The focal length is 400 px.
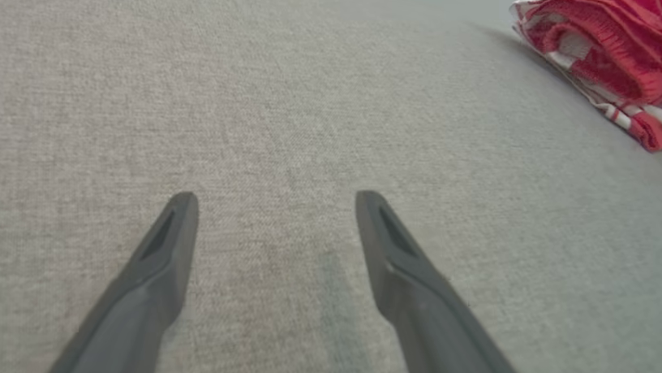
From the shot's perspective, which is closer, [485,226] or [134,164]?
[134,164]

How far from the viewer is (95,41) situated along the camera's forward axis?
0.467ft

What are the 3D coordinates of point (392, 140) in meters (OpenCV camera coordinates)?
(0.026, -0.020, 0.177)

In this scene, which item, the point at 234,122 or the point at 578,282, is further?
the point at 578,282

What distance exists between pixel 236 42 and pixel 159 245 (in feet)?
0.407

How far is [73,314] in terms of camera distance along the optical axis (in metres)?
0.085

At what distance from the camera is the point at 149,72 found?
0.468 ft

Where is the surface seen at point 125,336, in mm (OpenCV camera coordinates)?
(-34, 25, 66)

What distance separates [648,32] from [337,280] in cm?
31.2

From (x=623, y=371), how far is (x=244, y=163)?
0.490 feet

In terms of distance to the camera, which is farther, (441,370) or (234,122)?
(234,122)

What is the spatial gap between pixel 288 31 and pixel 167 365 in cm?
17.4

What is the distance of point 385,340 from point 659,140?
1.010 feet

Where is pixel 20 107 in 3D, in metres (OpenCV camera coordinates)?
(-0.094, -0.023, 0.110)

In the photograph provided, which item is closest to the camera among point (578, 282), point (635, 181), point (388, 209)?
point (388, 209)

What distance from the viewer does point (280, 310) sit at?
0.107m

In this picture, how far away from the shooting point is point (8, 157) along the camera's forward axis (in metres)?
0.099

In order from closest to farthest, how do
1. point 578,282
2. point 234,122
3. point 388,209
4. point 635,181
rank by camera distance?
point 388,209 < point 234,122 < point 578,282 < point 635,181

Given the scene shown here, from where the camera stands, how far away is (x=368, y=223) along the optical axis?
0.096 metres

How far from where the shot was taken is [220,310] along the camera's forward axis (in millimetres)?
100

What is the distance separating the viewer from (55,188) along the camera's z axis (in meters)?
0.099

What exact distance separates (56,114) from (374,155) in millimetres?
114

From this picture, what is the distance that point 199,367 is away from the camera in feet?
0.298
